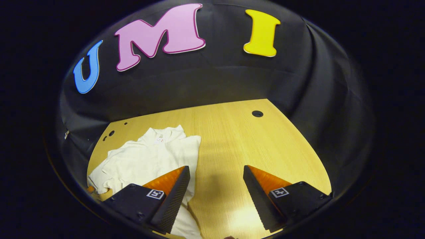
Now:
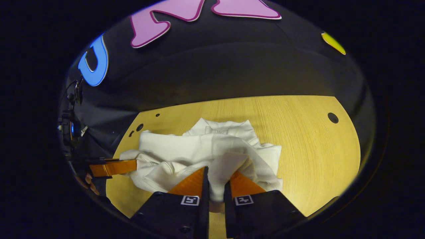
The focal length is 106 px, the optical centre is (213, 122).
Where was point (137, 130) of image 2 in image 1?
[109, 135]
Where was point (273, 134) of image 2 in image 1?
[202, 133]
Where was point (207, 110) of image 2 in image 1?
[160, 119]
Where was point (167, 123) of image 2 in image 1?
[132, 130]
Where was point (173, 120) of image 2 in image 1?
[137, 127]
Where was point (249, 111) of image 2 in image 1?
[188, 118]
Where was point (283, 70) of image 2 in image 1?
[209, 86]
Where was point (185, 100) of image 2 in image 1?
[145, 111]
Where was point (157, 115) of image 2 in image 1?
[125, 123]
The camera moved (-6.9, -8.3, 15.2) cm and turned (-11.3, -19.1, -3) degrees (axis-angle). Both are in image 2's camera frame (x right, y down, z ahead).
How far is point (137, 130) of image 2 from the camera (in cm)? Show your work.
In image 1: (109, 135)
Lens distortion: too large to triangulate
Estimated depth ≈ 43.7 cm
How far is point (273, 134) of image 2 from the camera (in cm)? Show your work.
In image 1: (202, 133)
Lens distortion: too large to triangulate
Estimated depth ≈ 25.5 cm
